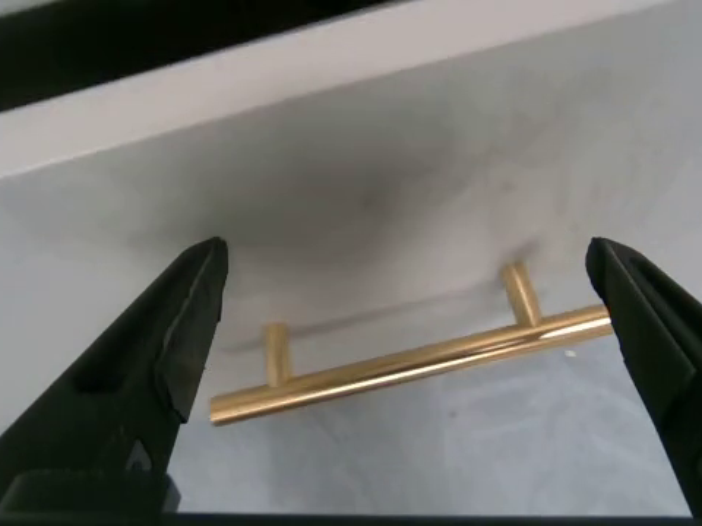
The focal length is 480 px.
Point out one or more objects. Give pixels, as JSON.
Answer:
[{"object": "brass handle", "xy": [407, 364]}]

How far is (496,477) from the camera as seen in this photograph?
572 mm

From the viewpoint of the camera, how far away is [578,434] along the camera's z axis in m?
0.569

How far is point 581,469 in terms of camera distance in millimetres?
553

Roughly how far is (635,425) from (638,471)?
0.168 ft

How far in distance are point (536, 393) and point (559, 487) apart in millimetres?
110

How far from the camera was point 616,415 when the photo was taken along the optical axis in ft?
1.860

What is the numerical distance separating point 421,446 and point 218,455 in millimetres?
277

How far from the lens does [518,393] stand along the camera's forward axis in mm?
600

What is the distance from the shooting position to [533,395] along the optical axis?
59.6 cm

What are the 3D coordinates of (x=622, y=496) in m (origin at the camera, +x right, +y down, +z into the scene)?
(0.316, 0.272, 0.534)

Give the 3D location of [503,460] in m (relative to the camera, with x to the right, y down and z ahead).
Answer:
(0.189, 0.245, 0.577)

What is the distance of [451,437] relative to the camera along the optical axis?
600mm

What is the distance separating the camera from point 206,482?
2.118 feet
